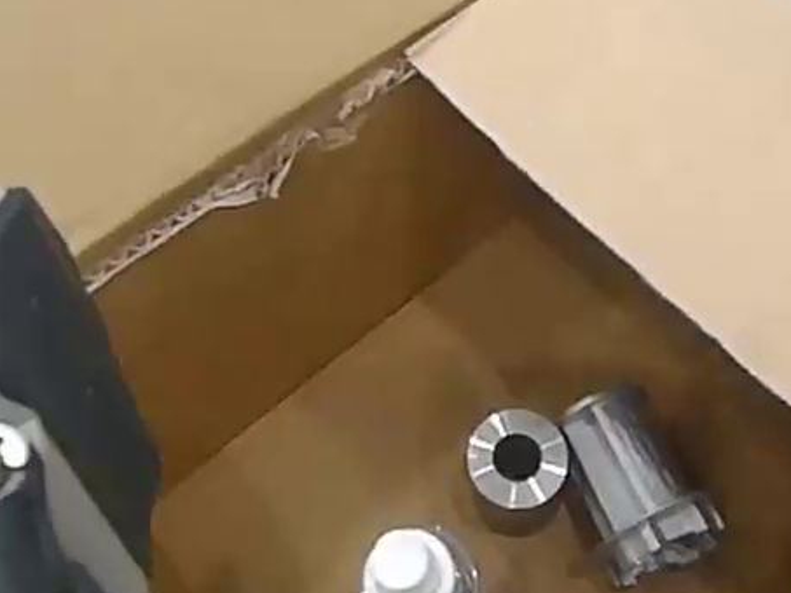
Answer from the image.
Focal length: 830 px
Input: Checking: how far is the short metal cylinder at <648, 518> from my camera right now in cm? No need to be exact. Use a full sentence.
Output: Along the camera's viewing axis, the short metal cylinder at <648, 518> is 31cm out.
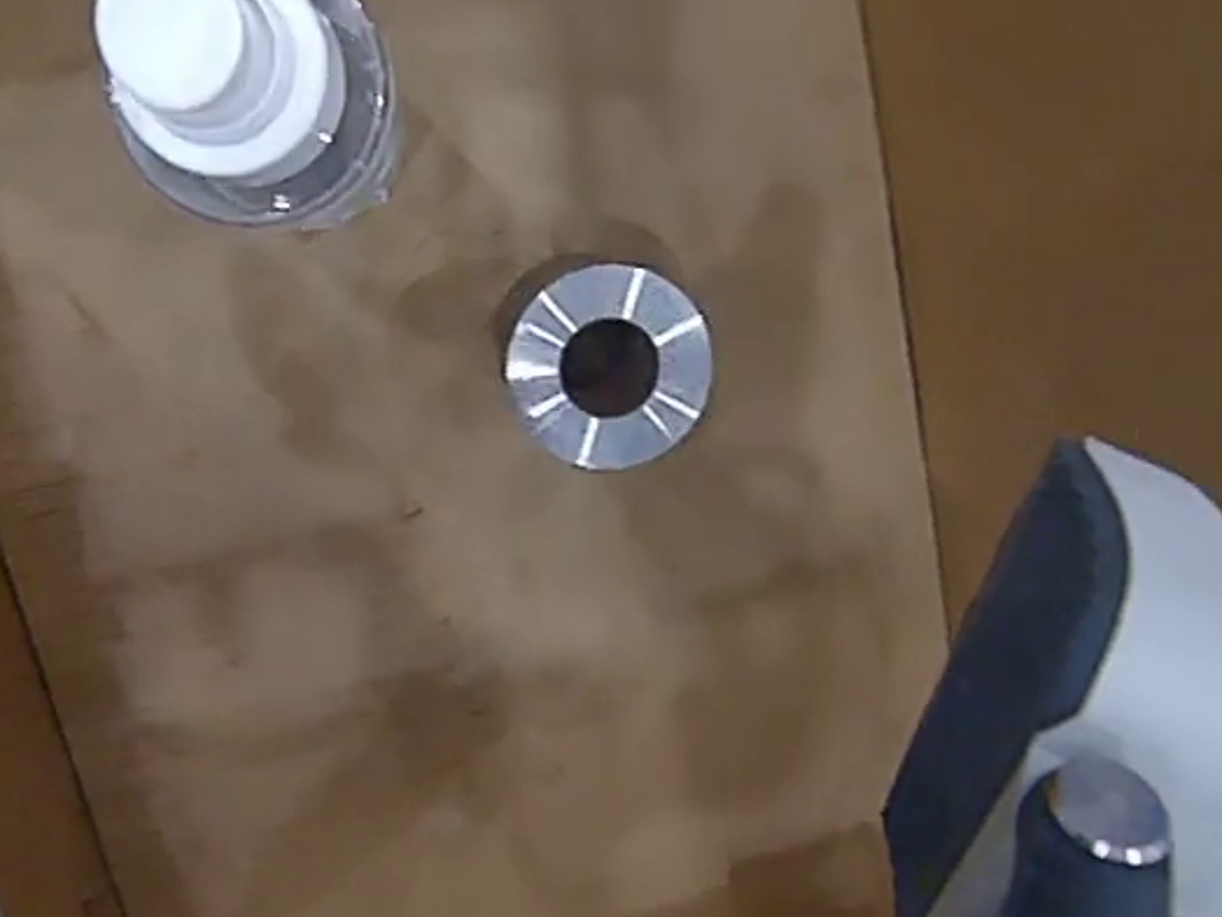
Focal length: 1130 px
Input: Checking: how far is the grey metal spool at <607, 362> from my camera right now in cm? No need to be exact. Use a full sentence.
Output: Along the camera's viewing axis, the grey metal spool at <607, 362> is 22cm out.
